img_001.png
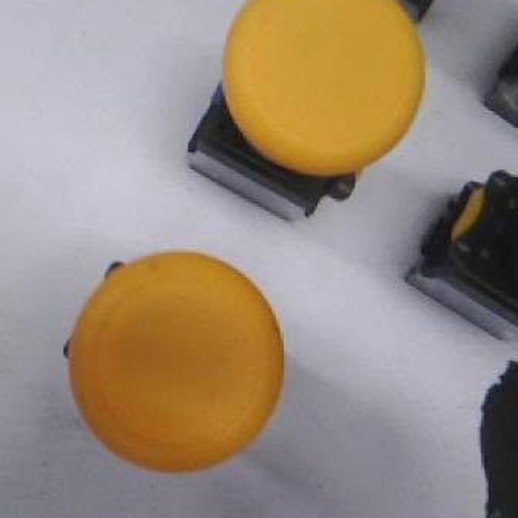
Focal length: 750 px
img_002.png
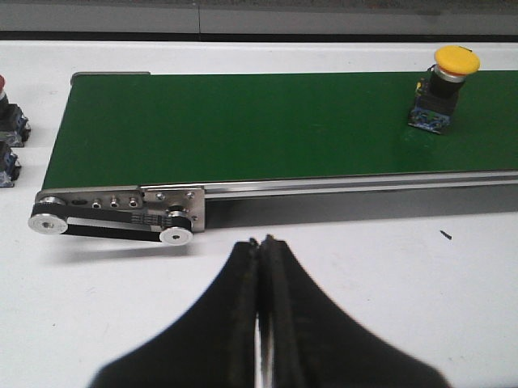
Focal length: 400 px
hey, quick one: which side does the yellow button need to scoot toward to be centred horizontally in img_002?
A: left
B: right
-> A
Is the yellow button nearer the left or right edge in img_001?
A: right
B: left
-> B
